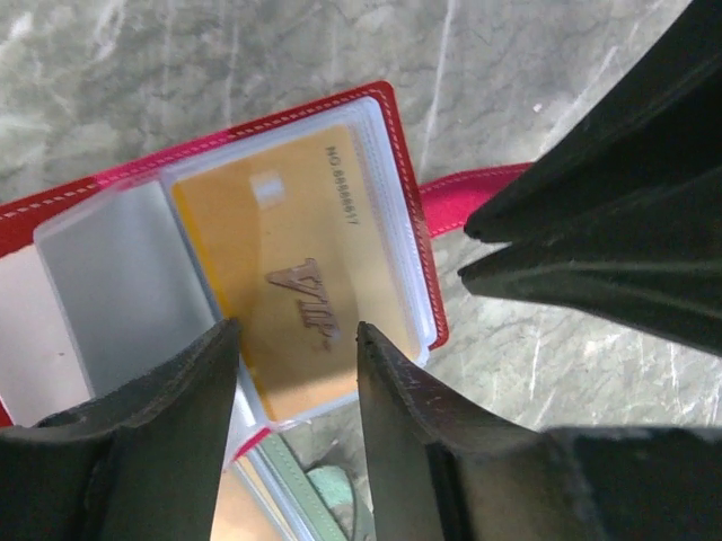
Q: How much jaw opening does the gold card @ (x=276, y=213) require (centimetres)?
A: The gold card @ (x=276, y=213) is roughly 5.5 centimetres across.
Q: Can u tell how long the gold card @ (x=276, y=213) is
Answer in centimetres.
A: Along its longest axis, the gold card @ (x=276, y=213) measures 8.5 centimetres.
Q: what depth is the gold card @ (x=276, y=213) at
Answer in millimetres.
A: The distance from the camera to the gold card @ (x=276, y=213) is 145 millimetres.
